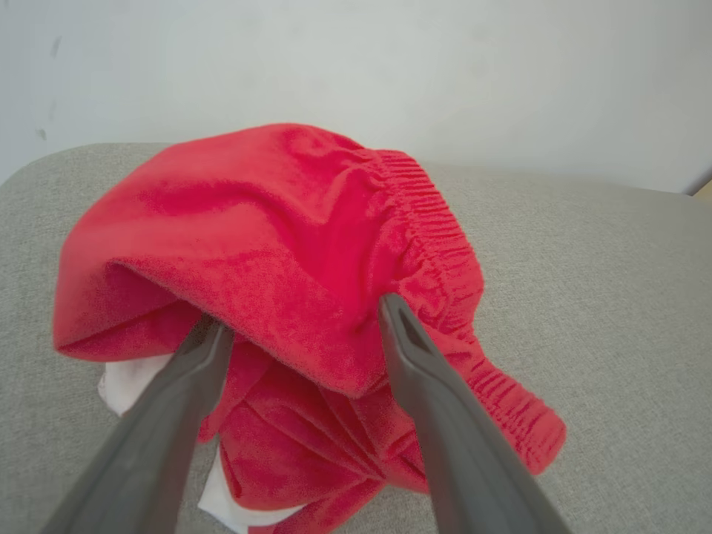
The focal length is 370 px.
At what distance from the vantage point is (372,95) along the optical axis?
418 mm

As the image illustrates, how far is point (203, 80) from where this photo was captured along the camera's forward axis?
0.361m

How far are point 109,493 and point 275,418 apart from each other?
0.204 ft

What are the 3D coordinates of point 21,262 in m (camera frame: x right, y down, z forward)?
(-0.154, -0.003, 0.151)

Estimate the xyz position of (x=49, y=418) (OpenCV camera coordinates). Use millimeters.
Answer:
(-105, 52, 109)

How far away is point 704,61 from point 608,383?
1.647 feet

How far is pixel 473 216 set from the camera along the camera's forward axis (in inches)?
9.79

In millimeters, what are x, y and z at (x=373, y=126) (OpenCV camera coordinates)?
(19, -165, 446)

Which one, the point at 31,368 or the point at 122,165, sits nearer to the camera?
the point at 31,368

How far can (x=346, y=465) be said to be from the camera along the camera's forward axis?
0.109 meters

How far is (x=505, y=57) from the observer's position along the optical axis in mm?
423

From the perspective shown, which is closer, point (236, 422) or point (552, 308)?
point (236, 422)

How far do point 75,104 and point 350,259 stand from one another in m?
0.390

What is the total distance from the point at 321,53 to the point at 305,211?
0.321m

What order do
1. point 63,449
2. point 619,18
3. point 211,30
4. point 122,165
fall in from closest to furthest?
1. point 63,449
2. point 122,165
3. point 211,30
4. point 619,18

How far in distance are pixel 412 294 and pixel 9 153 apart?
47.7cm

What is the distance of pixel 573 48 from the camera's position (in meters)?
0.432

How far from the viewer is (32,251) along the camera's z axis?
0.508ft

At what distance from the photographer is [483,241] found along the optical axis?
23.4 centimetres

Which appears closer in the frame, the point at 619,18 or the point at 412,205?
the point at 412,205

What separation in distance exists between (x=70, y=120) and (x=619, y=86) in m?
0.634

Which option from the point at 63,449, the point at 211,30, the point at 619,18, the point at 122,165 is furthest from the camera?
the point at 619,18

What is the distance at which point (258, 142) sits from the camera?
12.4 centimetres
